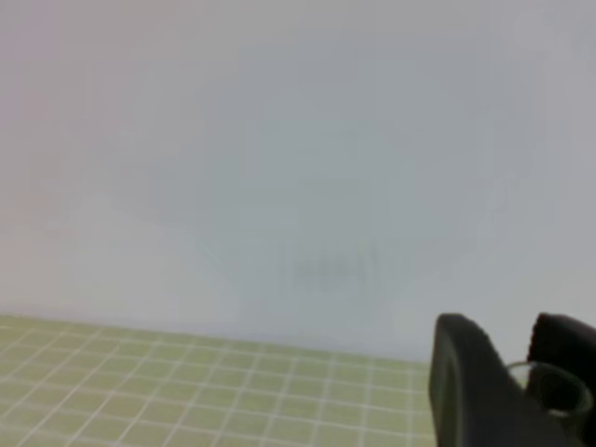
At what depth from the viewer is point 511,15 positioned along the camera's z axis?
1.495 ft

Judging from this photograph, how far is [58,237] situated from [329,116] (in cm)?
32.5

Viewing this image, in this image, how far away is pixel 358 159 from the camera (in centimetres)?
53.8

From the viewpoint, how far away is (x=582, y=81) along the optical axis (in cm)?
46.9

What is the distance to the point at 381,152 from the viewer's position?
0.531 meters

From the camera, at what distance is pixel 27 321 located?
649mm

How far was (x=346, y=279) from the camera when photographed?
0.595 m

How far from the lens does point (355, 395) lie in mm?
547

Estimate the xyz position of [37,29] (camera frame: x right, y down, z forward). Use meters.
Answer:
(-0.228, -0.192, 0.520)

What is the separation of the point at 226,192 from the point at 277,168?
0.059 meters

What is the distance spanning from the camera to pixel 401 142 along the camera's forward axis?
0.524m

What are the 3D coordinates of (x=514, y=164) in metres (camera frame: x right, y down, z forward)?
(0.204, -0.068, 0.514)

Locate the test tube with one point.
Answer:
[551,389]

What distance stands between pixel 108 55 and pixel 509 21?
0.347 m

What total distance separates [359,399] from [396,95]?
0.284 m
